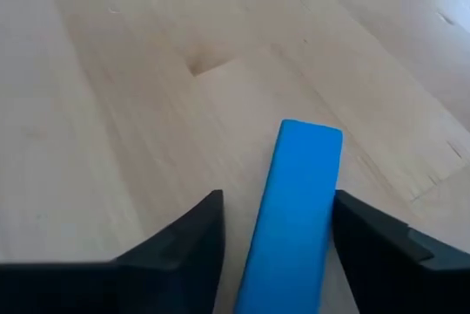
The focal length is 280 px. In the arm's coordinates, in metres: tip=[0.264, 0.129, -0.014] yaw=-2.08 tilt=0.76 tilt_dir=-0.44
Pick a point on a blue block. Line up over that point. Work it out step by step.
Blue block: pixel (298, 205)
Spot straight below the gripper: (282, 204)
Offset right in the picture ≈ 0.005 m
Offset up in the picture ≈ -0.004 m
Picture right, in the arm's axes = (cos(yaw), sin(yaw)) = (cos(-2.08), sin(-2.08)) = (-0.487, -0.873)
Picture up, in the arm's axes = (-sin(yaw), cos(yaw)) = (0.873, -0.487)
Move = offset right × picture right + offset up × picture up = 0.005 × (-0.487, -0.873) + (-0.004) × (0.873, -0.487) = (-0.006, -0.002) m
Target = tip + move = (0.264, 0.129) + (-0.006, -0.002) = (0.258, 0.127) m
Distance to move = √((-0.006)² + (-0.002)²) = 0.006 m
Lined up before the move (within 0.02 m)? 0.006 < 0.02, so yes
